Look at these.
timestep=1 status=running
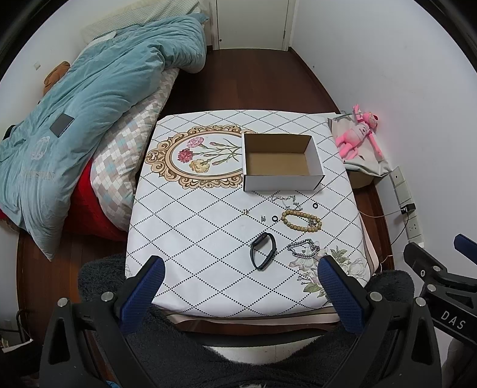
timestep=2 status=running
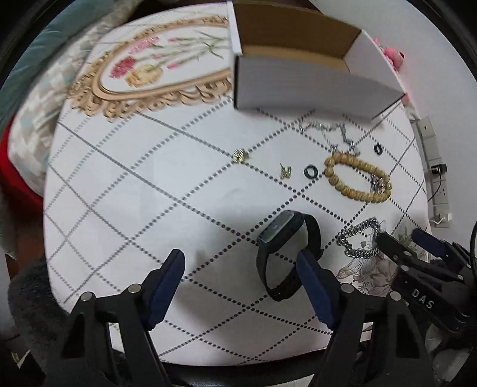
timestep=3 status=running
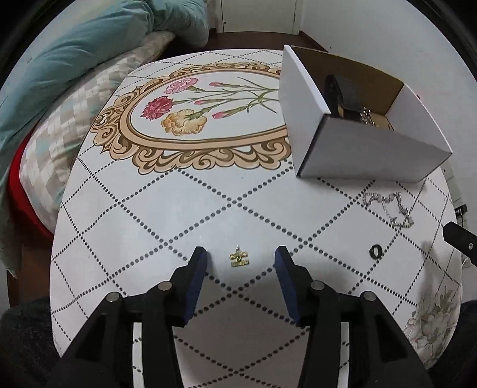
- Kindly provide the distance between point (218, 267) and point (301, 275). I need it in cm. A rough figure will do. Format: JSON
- {"result_cm": 6}
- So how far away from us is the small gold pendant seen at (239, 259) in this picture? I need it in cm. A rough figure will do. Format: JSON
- {"result_cm": 12}
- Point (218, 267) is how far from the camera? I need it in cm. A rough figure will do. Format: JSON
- {"result_cm": 12}
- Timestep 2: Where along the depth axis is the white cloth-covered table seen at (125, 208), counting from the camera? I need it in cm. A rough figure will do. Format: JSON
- {"result_cm": 14}
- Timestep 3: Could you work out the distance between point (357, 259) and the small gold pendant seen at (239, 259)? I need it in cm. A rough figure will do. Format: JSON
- {"result_cm": 10}
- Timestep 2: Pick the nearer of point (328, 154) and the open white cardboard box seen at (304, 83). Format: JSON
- {"result": "open white cardboard box seen at (304, 83)"}
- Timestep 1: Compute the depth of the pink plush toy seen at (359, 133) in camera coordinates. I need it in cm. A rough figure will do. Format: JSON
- {"result_cm": 78}
